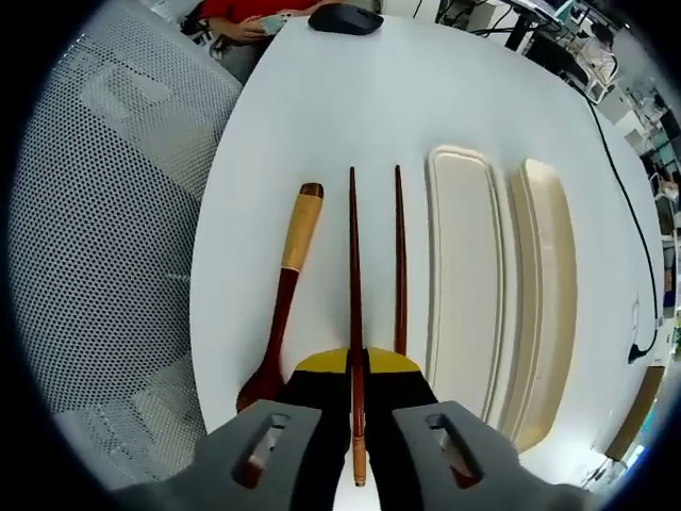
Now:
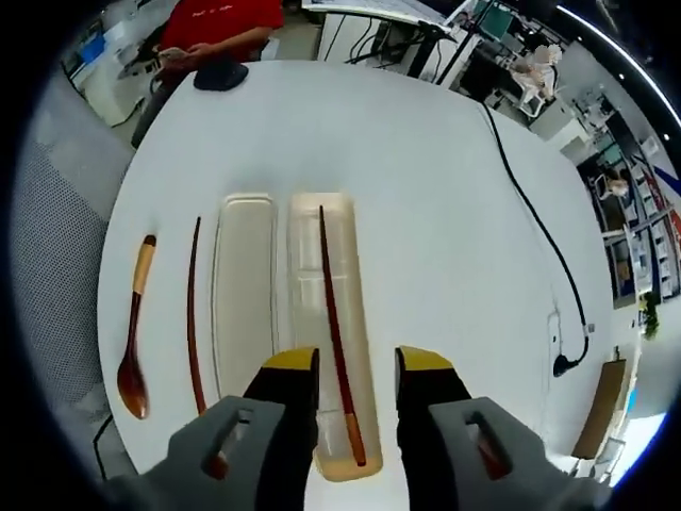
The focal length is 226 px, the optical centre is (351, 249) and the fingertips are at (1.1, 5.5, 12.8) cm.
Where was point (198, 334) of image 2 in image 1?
[412, 312]
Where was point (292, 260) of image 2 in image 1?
[520, 227]
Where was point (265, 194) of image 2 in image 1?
[477, 153]
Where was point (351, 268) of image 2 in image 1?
[558, 242]
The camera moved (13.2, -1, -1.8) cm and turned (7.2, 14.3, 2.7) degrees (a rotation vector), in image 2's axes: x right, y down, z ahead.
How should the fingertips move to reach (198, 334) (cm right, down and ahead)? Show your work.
Same point in image 1: (412, 312)
Lens distortion: too large to triangulate
Depth ≈ 14.2 cm
Right of the camera ≈ -12.3 cm
Down from the camera ≈ 6.9 cm
Offset = (right, down, depth) − fingertips = (-12.3, 6.9, 14.2) − (1.1, 5.5, 12.8) = (-13.4, 1.4, 1.4) cm
Between the fingers? no
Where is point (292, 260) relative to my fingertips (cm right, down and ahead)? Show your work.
Same point in image 1: (520, 227)
Lens distortion: too large to triangulate
Depth ≈ 17.8 cm
Right of the camera ≈ -4.8 cm
Down from the camera ≈ 0.9 cm
Offset = (right, down, depth) − fingertips = (-4.8, 0.9, 17.8) − (1.1, 5.5, 12.8) = (-5.9, -4.6, 5.0) cm
Between the fingers? no
